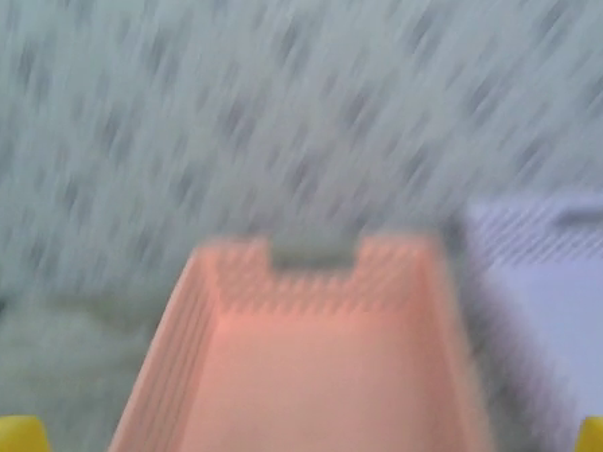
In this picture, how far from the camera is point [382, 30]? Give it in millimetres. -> 468 millimetres
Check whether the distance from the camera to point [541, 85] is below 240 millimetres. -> nope
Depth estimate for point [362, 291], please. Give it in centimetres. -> 48 centimetres
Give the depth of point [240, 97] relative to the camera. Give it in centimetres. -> 49 centimetres
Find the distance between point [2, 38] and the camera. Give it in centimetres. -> 45 centimetres
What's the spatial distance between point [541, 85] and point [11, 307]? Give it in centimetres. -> 59 centimetres
